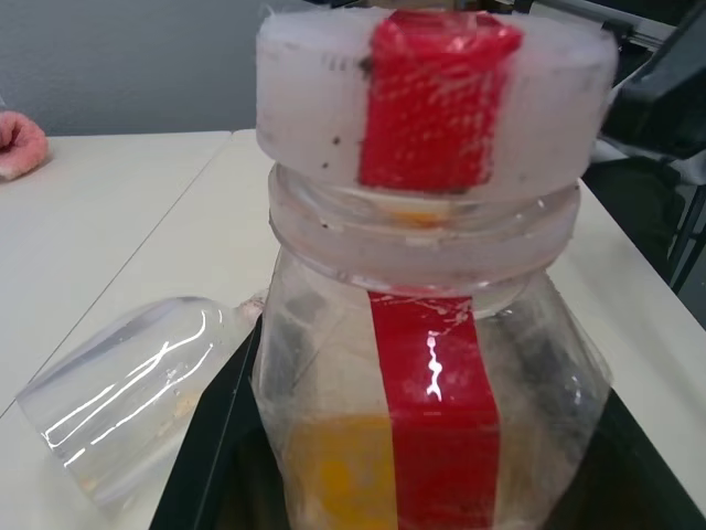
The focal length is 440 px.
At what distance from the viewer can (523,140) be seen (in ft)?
0.23

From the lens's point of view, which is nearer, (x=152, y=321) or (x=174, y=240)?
(x=152, y=321)

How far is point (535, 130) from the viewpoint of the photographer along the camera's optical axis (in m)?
0.07

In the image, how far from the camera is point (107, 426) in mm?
179

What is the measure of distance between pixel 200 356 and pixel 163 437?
1.61 inches

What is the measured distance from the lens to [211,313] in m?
0.20

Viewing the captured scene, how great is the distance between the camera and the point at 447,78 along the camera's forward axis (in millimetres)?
64

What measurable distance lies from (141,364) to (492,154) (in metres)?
0.17

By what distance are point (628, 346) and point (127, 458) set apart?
0.859ft

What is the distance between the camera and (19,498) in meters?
0.19

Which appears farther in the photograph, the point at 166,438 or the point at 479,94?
the point at 166,438

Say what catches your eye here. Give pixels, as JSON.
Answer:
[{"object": "wine glass", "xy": [127, 388]}]

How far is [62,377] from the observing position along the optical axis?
0.18 meters

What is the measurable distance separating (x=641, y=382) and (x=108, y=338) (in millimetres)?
259

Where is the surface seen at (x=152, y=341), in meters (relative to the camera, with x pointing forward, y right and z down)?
(0.188, -0.086, 0.033)

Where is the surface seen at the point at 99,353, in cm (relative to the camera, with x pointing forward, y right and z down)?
(18.3, -10.7, 3.7)

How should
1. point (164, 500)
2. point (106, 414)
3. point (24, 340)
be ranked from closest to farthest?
point (164, 500)
point (106, 414)
point (24, 340)

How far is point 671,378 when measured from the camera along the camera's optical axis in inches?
8.81
